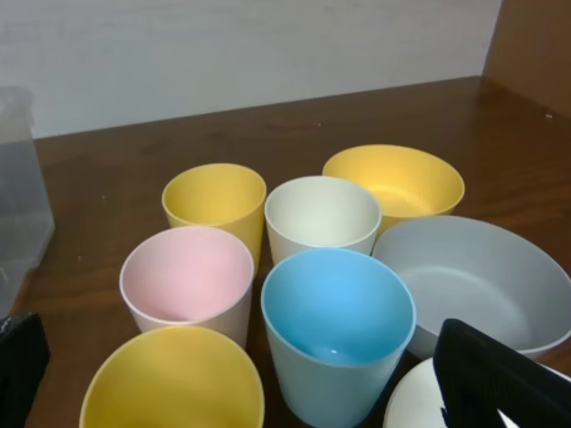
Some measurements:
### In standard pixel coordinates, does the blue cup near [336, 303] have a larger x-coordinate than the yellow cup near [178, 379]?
Yes.

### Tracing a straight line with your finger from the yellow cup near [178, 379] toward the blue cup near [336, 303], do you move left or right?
Right.

